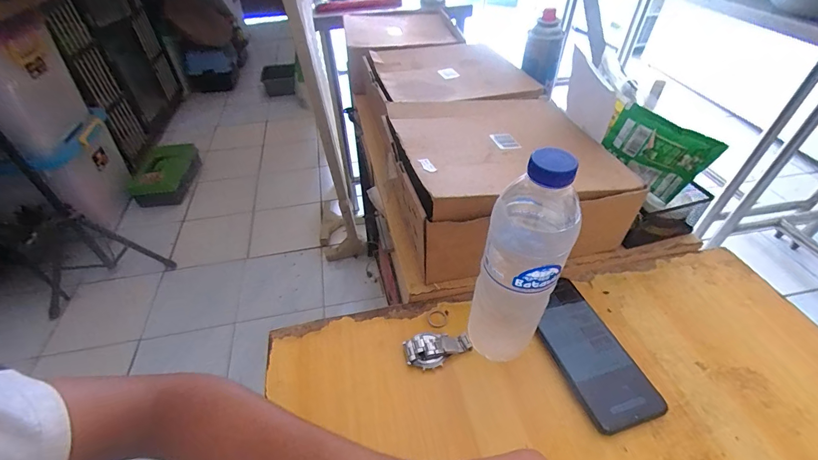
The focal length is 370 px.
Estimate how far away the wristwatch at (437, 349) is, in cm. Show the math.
Edges: (405, 357), (470, 341)
Real span across the line of sight ~ 6.9 cm
Apparent span = sqrt((470 - 405)**2 + (357 - 341)**2) = 67 px
Distance from the camera = focal length * real span / apparent span = 370 * 6.9 / 67 = 38.1 cm
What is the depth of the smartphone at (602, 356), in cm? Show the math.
Edges: (558, 282), (662, 415)
Real span across the line of sight ~ 17.5 cm
Apparent span = sqrt((662 - 558)**2 + (415 - 282)**2) = 169 px
Distance from the camera = focal length * real span / apparent span = 370 * 17.5 / 169 = 38.3 cm
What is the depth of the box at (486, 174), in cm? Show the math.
Edges: (402, 190), (647, 190)
Real span across the line of sight ~ 33.4 cm
Apparent span = 647 - 402 = 245 px
Distance from the camera = focal length * real span / apparent span = 370 * 33.4 / 245 = 50.4 cm
